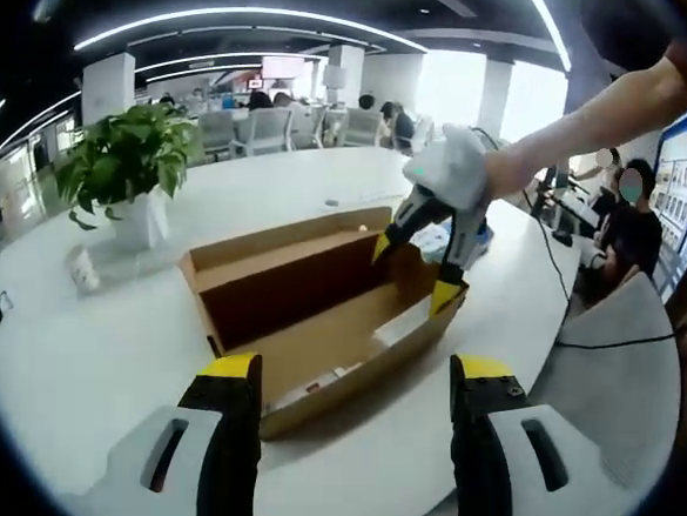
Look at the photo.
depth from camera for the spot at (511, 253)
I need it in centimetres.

about 53.5cm

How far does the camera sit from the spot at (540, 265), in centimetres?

about 50.3cm

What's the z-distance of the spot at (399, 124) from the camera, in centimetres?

about 314.1cm

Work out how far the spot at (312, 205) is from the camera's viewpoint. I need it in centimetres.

about 62.8cm

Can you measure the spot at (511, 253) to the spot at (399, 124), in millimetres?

about 3249mm

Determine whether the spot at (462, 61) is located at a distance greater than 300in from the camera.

no

